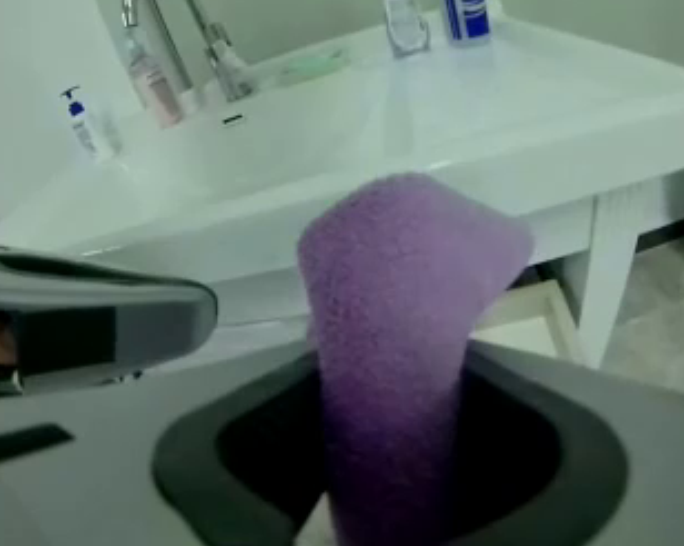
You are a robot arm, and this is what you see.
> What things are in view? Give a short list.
Cloth, gripper, sink, faucet, bottles
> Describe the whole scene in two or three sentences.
A gripper is holding up a fuzzy purple cloth in front of a white bathroom-style sink. Several bottles and a metal faucet stand along the back of the sink. Below the counter on the right, a white drawer or box-like shape and a patch of floor can be seen.
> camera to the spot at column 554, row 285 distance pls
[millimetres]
318 millimetres
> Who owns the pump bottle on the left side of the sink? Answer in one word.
Unknown
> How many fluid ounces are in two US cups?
16 fluid ounces
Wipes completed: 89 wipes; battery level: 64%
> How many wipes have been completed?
89 wipes
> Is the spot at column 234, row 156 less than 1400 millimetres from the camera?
yes
